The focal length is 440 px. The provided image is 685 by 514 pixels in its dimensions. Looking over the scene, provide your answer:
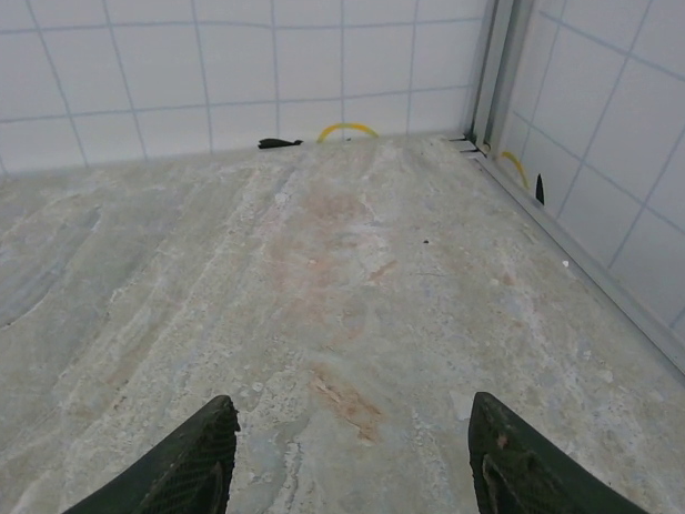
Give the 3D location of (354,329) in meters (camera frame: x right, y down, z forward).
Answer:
(0.008, 0.044, 0.268)

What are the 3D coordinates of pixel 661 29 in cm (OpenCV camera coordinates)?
(22.4, -16.0, 30.3)

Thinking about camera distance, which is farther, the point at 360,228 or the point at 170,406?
the point at 360,228

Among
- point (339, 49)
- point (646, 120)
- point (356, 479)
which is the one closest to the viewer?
point (356, 479)

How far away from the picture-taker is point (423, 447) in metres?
0.210

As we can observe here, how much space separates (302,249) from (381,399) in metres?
0.136

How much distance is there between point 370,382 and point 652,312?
254 mm

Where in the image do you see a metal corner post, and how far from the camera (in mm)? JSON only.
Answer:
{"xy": [489, 64], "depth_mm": 468}

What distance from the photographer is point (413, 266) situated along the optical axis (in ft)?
1.025

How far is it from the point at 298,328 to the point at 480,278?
13.2 centimetres

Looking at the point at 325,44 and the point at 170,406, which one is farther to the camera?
the point at 325,44

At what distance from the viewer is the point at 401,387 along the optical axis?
23.6cm

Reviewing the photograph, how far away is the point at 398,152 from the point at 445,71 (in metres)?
0.121

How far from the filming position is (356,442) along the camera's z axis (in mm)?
212

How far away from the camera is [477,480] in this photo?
88 mm

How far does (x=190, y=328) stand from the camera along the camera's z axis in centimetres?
26.7

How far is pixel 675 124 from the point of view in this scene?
0.303 metres

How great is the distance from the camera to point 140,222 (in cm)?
35.3
